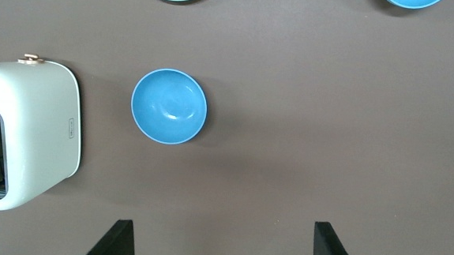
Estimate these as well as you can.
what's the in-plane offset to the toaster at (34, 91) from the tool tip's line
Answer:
left: 0.316 m, up: 0.068 m
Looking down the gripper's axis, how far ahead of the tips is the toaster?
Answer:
0.312 m
